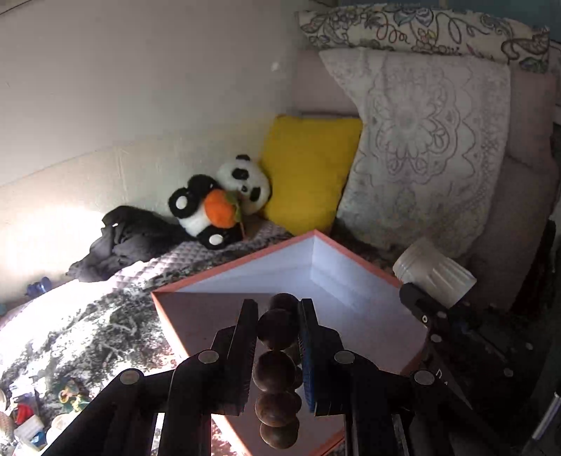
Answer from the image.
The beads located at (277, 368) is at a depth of 0.10 m.
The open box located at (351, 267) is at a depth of 0.44 m.
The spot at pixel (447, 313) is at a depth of 0.16 m.
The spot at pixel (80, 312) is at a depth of 0.41 m.
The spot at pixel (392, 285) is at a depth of 0.37 m.
